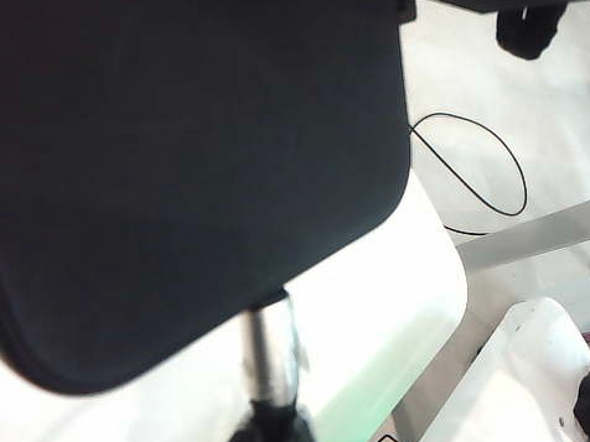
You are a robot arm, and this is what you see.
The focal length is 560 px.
Please report the distance between the lens and the phone at pixel [155, 141]. (in centimeters) Round it.

Approximately 8 centimeters

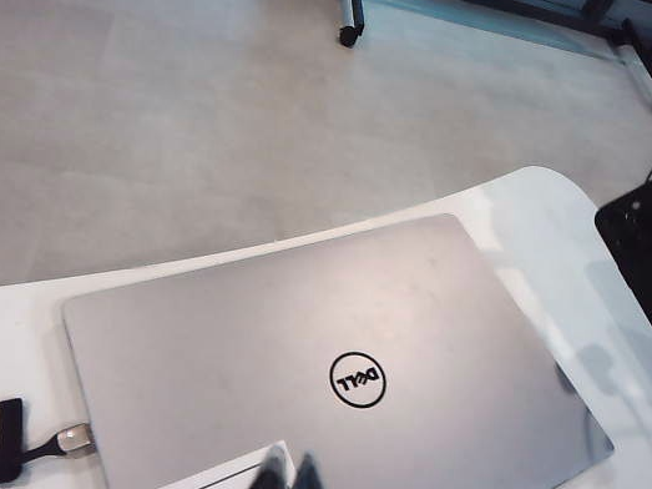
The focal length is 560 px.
Please report the distance between the lens and the spot at [125, 255]. (in centimeters) Round it.

Approximately 120 centimeters

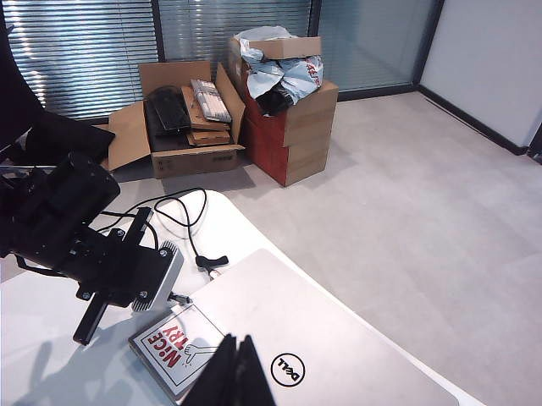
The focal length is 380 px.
Please report the distance between the lens and the spot at [356, 375]. (in centimeters) Round it.

Approximately 45 centimeters

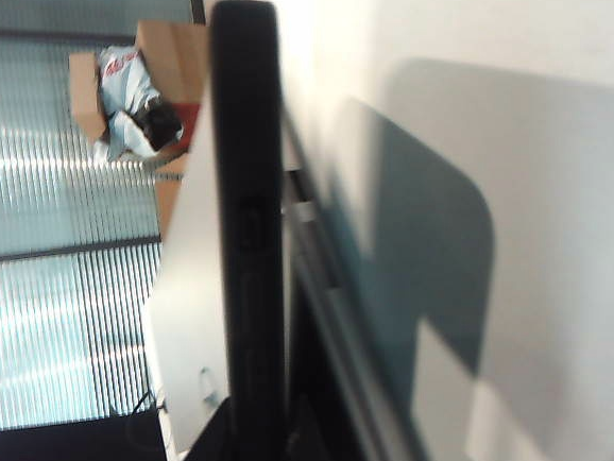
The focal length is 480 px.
Please report the distance between the lens and the phone at pixel [248, 241]. (in centimeters) Round it.

Approximately 7 centimeters

